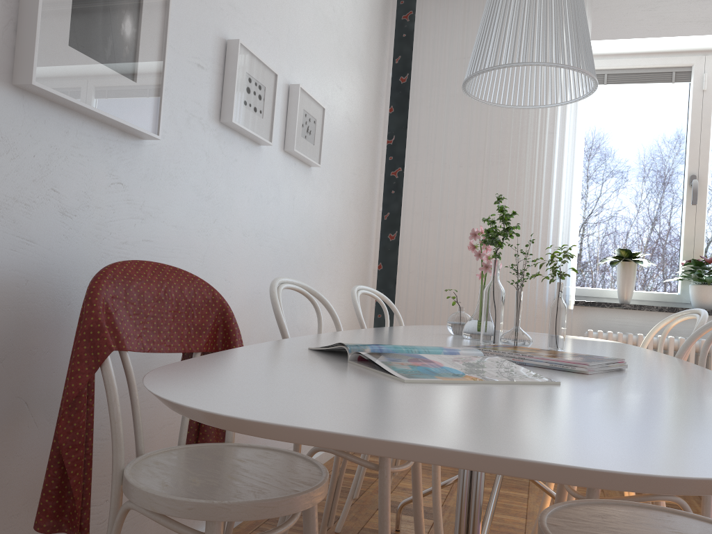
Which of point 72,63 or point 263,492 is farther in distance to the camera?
point 72,63

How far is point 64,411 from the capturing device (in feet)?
3.79

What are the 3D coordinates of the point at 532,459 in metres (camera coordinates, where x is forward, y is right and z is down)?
(0.47, 0.13, 0.14)

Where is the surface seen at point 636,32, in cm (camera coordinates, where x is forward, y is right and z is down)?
(351, 160, -140)

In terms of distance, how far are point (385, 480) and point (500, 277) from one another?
224cm

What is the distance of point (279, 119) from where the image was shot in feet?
8.03

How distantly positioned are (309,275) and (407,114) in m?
1.56

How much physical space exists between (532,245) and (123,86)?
2.60m

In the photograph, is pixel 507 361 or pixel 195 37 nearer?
pixel 507 361

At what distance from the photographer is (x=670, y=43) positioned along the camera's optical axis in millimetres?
3539

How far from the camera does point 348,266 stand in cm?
340

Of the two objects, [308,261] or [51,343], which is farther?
[308,261]

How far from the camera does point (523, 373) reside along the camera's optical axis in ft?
3.19

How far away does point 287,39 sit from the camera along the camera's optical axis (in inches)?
97.1

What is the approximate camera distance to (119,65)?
147 cm

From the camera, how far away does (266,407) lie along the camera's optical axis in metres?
0.59

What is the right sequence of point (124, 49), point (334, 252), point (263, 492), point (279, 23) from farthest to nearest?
point (334, 252), point (279, 23), point (124, 49), point (263, 492)

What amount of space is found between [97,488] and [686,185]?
136 inches

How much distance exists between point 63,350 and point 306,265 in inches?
58.6

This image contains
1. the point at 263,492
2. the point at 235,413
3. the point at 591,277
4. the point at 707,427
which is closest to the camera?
the point at 235,413

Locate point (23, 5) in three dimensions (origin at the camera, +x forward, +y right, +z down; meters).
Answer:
(1.24, -0.67, -0.55)

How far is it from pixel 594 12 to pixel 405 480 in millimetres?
2834

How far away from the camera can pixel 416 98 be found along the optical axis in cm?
378
